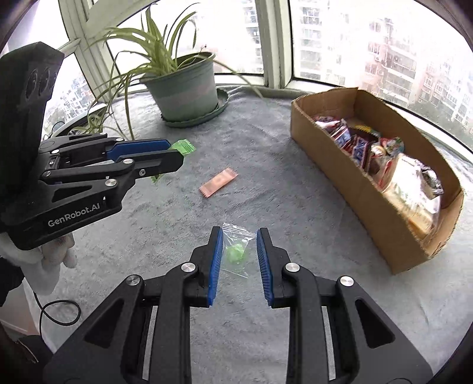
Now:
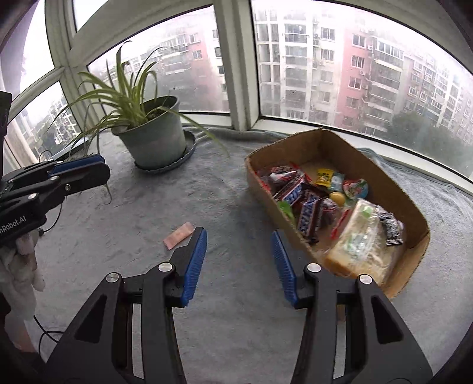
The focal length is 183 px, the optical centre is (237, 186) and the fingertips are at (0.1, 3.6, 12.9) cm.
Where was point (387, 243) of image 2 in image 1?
[432, 192]
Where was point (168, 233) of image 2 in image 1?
[204, 180]
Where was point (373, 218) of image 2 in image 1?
[415, 169]
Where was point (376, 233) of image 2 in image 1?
[420, 182]
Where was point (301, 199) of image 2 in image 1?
[351, 143]
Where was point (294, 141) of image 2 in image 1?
[334, 95]
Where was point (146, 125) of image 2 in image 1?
[180, 73]
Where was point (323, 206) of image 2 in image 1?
[371, 152]
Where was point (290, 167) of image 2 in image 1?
[332, 118]
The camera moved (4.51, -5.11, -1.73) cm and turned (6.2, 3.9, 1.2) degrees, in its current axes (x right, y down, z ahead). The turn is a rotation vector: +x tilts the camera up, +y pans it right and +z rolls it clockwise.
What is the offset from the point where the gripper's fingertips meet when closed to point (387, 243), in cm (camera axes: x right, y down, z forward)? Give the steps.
In image 1: (432, 192)
Lens distortion: too large to triangulate
Depth by eye ~ 15.0 cm
Right of the camera ~ 17.4 cm
Down from the camera ~ 6.6 cm
From the fingertips = (right, down, depth) - fingertips = (17.4, 6.6, 15.0) - (0.1, 3.6, 12.9) = (17.3, 3.0, 2.1) cm
Would the fingertips close on that exact spot? no
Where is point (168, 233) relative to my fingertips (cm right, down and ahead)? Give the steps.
In image 1: (204, 180)
Lens distortion: too large to triangulate
Depth by eye ~ 25.6 cm
Right of the camera ~ -10.5 cm
Down from the camera ~ 7.1 cm
From the fingertips = (right, down, depth) - fingertips = (-10.5, 7.1, 25.6) - (0.1, 3.6, 12.9) = (-10.6, 3.5, 12.7) cm
Would the fingertips close on that exact spot? no
